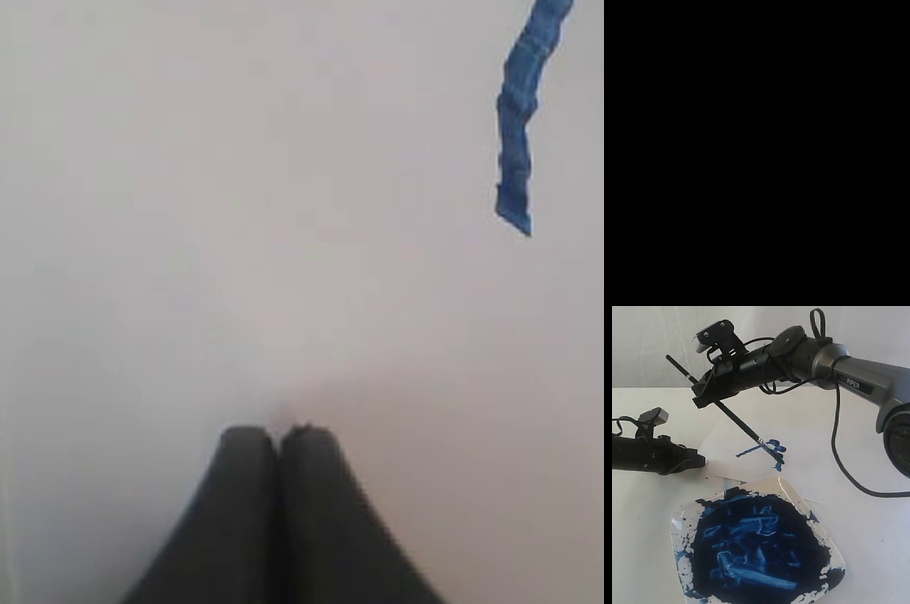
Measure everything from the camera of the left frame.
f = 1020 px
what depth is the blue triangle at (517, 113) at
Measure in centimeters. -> The blue triangle at (517, 113) is at a depth of 19.1 centimeters.
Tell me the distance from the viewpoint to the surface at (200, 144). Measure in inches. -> The surface at (200, 144) has a depth from the camera of 5.8 inches.
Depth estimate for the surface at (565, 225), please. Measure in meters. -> In camera coordinates, the surface at (565, 225) has a depth of 0.185 meters.
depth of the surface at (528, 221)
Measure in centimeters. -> The surface at (528, 221) is at a depth of 18.0 centimeters.
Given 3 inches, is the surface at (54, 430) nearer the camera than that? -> No.
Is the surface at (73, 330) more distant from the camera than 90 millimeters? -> Yes.
